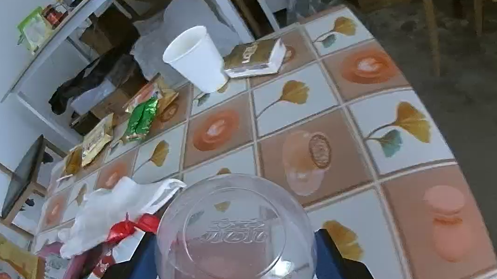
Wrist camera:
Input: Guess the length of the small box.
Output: 88 mm
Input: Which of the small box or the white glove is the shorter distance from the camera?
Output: The white glove
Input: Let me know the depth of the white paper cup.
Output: 356 mm
